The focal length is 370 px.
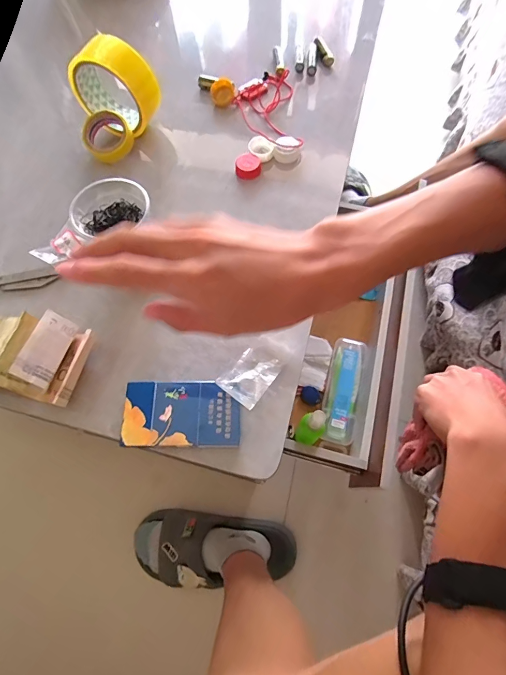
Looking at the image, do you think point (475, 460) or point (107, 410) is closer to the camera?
point (475, 460)

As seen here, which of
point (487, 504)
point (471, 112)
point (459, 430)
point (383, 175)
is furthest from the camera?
point (383, 175)

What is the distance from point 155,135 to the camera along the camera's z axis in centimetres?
47.3

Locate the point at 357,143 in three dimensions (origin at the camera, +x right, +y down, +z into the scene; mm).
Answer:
(518, -962, 1835)

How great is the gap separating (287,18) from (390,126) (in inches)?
34.56

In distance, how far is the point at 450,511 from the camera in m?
0.263

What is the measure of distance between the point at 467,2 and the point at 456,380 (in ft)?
4.713

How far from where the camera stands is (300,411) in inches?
22.73

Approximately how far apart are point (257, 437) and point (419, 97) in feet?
5.143

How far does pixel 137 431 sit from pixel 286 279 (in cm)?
18.4

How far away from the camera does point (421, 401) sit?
0.369 metres

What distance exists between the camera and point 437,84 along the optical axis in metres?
1.268

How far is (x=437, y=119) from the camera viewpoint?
1212 mm

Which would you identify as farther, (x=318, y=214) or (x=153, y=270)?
(x=318, y=214)

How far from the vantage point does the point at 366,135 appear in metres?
1.762

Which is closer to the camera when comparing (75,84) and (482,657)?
(482,657)

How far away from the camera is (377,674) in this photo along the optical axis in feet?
0.768

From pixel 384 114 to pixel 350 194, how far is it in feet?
3.473

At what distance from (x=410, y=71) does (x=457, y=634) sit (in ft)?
6.130

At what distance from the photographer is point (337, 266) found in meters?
0.232

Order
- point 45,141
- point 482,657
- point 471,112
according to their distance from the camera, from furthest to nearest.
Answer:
1. point 471,112
2. point 45,141
3. point 482,657

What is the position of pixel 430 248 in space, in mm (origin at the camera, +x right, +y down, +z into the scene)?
(116, -58, 242)

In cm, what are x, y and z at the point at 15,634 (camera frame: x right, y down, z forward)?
(-52.7, 65.9, 82.0)
